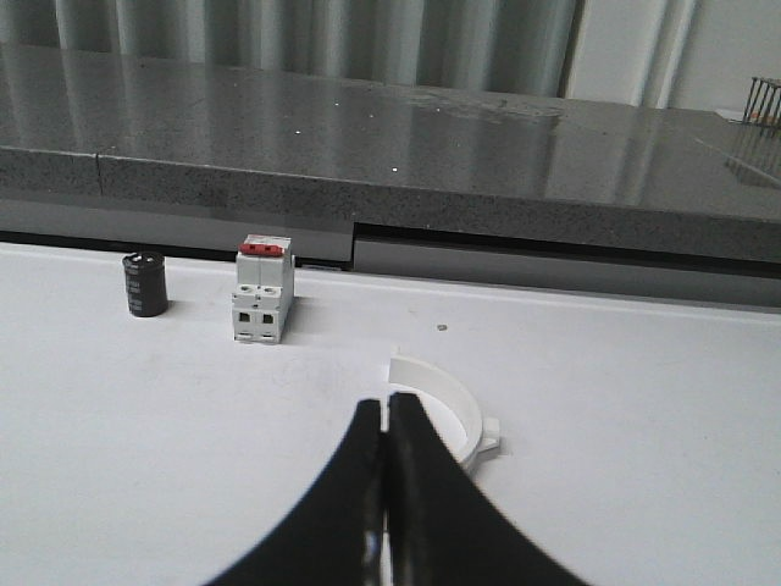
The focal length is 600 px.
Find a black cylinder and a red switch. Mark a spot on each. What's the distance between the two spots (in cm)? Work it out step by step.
Black cylinder: pixel (148, 285), depth ≈ 47.1 cm
Red switch: pixel (262, 289), depth ≈ 45.7 cm
Gap across the image ≈ 9.2 cm
Depth gap = 47.1 − 45.7 = 1.4 cm
Straight-line distance = √(gap across the image² + depth gap²) = √(9.2² + 1.4²) = 9.3 cm
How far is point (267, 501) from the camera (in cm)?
33.3
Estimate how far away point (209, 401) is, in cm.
40.4
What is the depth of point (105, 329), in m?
0.471
